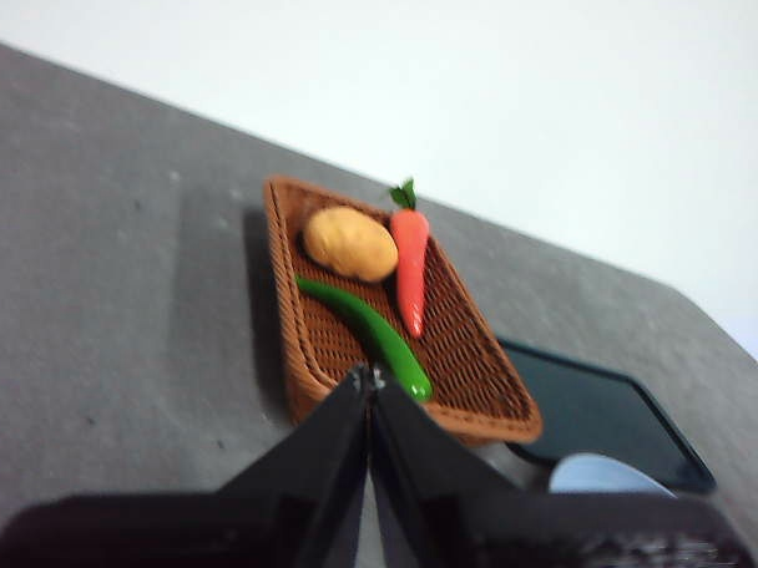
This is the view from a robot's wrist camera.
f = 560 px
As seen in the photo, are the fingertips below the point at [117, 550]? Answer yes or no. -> No
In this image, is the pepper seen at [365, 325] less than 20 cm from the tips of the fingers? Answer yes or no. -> No
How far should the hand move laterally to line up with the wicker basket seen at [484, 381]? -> Right 9.0 cm
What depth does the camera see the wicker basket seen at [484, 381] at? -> 44.5 cm
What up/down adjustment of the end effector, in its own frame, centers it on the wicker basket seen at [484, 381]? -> Down 16.7 cm
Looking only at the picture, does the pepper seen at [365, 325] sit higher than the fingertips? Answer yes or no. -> Yes
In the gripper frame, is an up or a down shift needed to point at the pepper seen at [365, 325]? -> Down
